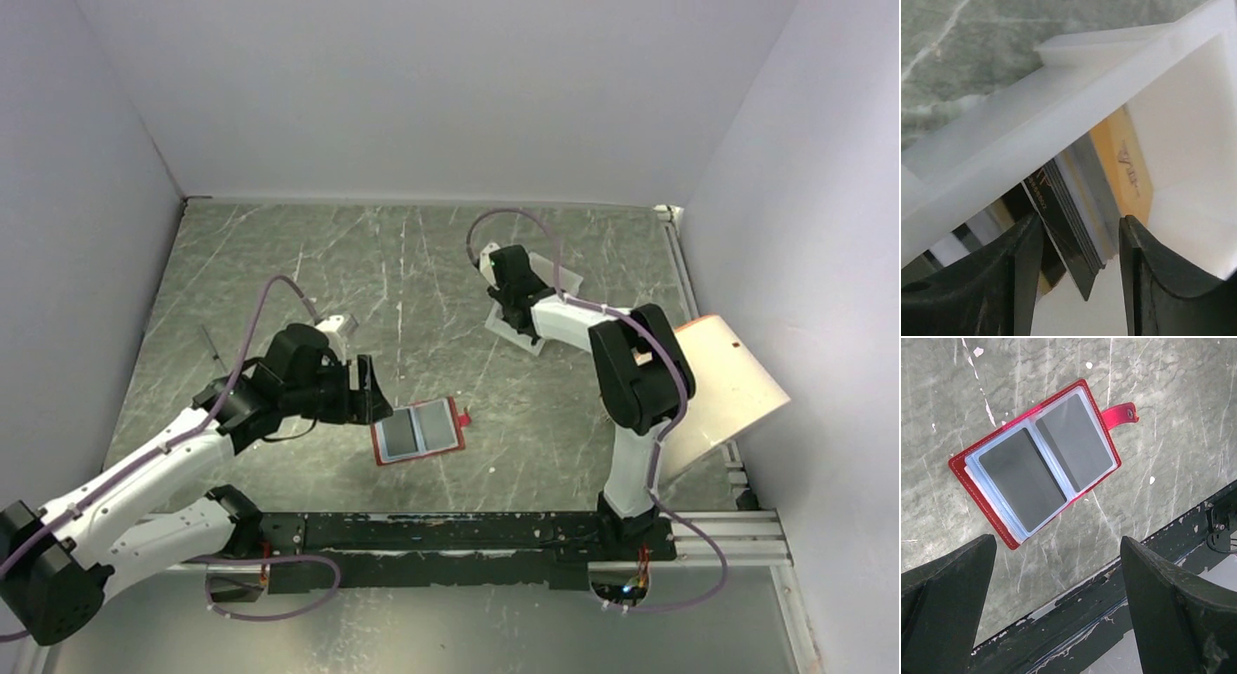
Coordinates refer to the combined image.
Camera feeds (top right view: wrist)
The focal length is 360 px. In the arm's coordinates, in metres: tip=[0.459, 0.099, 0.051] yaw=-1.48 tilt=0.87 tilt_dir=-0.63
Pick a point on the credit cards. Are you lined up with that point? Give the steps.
Credit cards: at (1087, 197)
Going straight down, the gripper lands at: (1067, 207)
Offset right in the image ≈ 0.013 m
Offset up in the image ≈ 0.001 m
Image right, in the arm's axes = (cos(yaw), sin(yaw)) = (cos(-1.48), sin(-1.48)) = (0.091, -0.996)
Image up, in the arm's axes = (-sin(yaw), cos(yaw)) = (0.996, 0.091)
Move = offset right × image right + offset up × image up = 0.013 × (0.091, -0.996) + 0.001 × (0.996, 0.091) = (0.002, -0.013) m
Goal = tip + move = (0.459, 0.099) + (0.002, -0.013) = (0.461, 0.086) m
Distance to move = √(0.002² + (-0.013)²) = 0.013 m
Lined up (within 0.02 m)? 0.013 < 0.02, so yes
